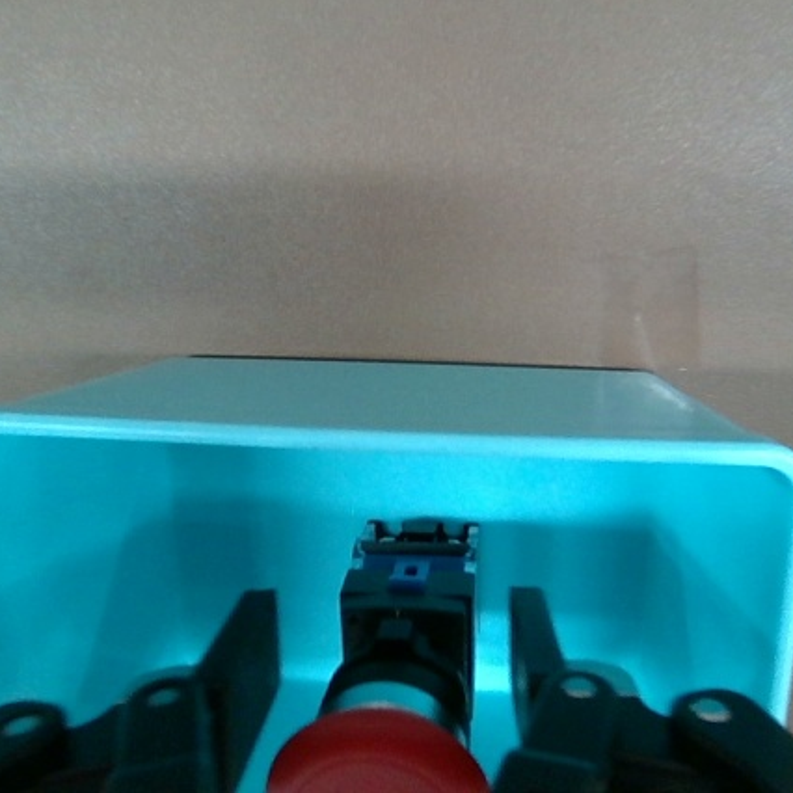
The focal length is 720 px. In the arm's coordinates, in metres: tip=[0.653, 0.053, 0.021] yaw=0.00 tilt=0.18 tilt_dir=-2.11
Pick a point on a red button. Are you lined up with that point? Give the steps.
Red button: at (362, 751)
Going straight down, the gripper lands at: (411, 559)
Error right in the image: about 0.003 m
Error up in the image: about 0.012 m, after correcting for the viewing angle (in raw pixels, the point is below the landing spot)
Image right, in the arm's axes = (cos(yaw), sin(yaw)) = (cos(0.00), sin(0.00)) = (1.000, 0.000)
Image up, in the arm's axes = (-sin(yaw), cos(yaw)) = (0.000, 1.000)
Move = error right * image right + error up * image up = 0.003 * (1.000, 0.000) + 0.012 * (0.000, 1.000) = (0.003, 0.012) m
Goal = tip + move = (0.653, 0.053) + (0.003, 0.012) = (0.656, 0.065) m
Distance to move = sqrt(0.003^2 + 0.012^2) = 0.012 m
Lined up (within 0.02 m)? 0.012 < 0.02, so yes
